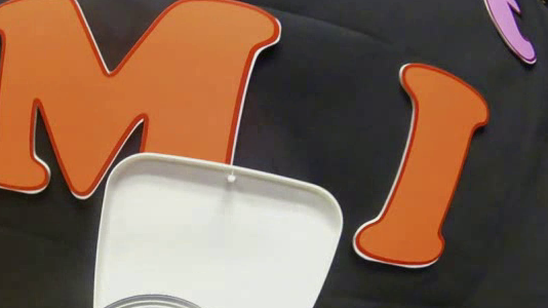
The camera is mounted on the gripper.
Q1. Roughly how much farther back than the spot at (260, 202) is the spot at (379, 285) in centimeters? Answer in a sentence.
A1. I'd say 17.6 cm.

Q2. depth of the spot at (192, 95)
Measure in centimeters. Tell me briefly.
A2. About 33.5 cm from the camera.

Q3. The spot at (24, 201) — depth in centimeters? Answer in a sentence.
A3. I'd estimate 31.8 cm.

Q4. For this image, is the spot at (12, 11) less than 10 cm away from the camera? (yes/no)
A4. No.

Q5. Tell me how far it is between the spot at (260, 202) and the spot at (192, 95). Measure in centimeters. Tell me briefly.
A5. Around 16.2 cm.

